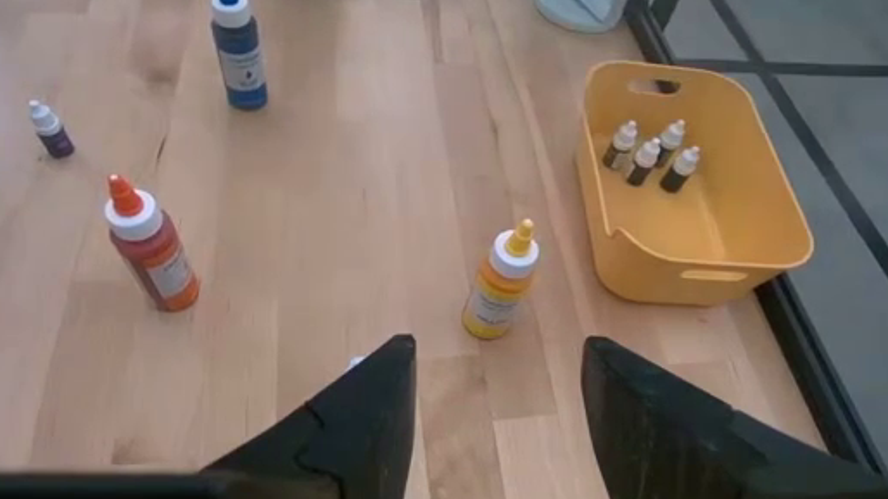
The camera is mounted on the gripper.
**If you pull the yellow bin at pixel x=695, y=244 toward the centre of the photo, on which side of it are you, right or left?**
left

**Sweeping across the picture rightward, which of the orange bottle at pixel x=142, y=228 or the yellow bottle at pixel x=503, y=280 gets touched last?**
the yellow bottle

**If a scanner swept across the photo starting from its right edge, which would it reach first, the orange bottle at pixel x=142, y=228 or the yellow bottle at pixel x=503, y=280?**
the yellow bottle

